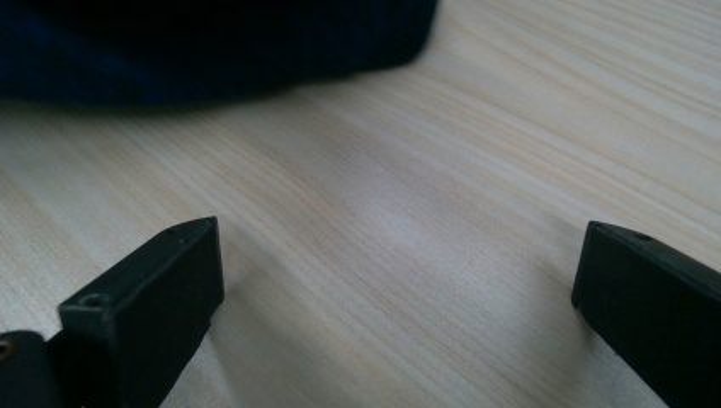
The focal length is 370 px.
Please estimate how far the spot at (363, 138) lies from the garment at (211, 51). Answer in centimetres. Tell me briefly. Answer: Estimated: 6.3 centimetres.
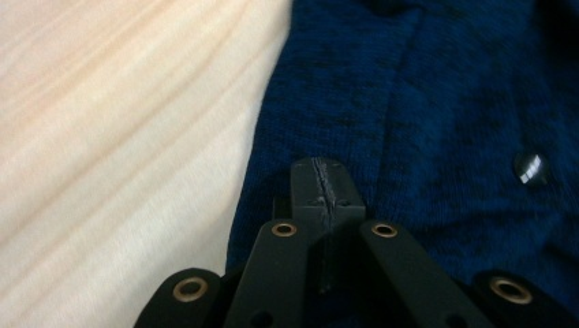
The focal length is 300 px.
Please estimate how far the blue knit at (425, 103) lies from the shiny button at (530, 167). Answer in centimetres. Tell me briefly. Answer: Estimated: 4.3 centimetres.
